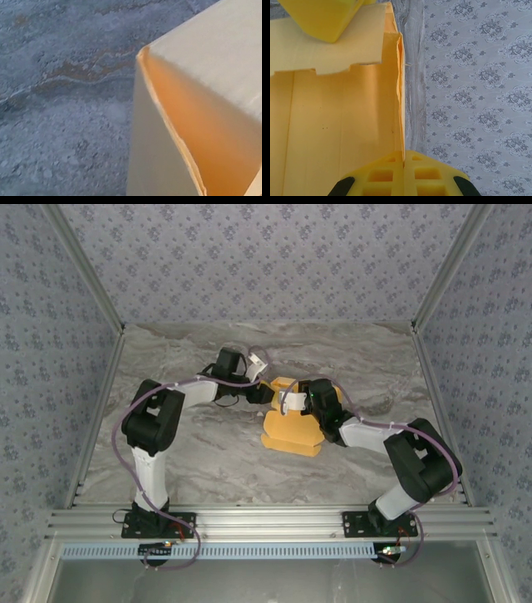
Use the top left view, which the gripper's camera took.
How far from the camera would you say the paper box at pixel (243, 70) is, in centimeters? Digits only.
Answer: 6.6
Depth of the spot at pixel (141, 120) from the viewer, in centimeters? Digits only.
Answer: 8.6
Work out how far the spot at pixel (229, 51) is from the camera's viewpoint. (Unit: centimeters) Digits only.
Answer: 7.0
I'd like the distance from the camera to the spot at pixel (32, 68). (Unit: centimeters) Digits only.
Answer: 17.5
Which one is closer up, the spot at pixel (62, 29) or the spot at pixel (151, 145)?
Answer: spot at pixel (151, 145)
